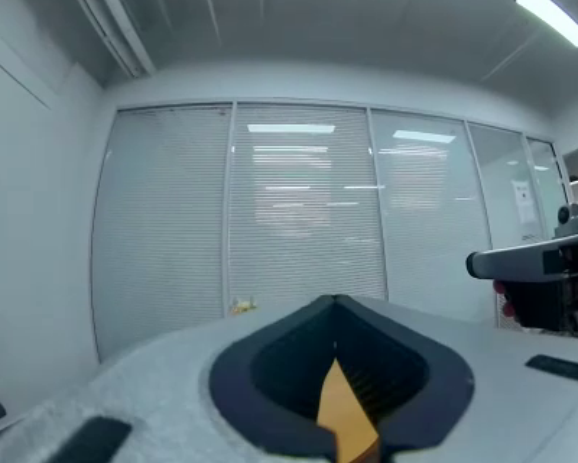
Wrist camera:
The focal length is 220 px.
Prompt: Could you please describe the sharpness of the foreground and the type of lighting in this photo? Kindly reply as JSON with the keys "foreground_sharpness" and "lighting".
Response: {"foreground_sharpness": "blurry", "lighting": "artificial ceiling lights"}

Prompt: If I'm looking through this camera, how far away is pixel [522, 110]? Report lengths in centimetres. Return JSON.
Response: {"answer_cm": 151}

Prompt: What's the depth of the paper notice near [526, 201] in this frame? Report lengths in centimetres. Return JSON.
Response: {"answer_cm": 146}

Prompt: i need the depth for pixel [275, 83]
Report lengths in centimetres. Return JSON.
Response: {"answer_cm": 154}

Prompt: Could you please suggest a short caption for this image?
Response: Wrist-camera view of an office tabletop

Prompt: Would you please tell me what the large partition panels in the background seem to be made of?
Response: They seem to be made of glass, with blinds behind much of it.

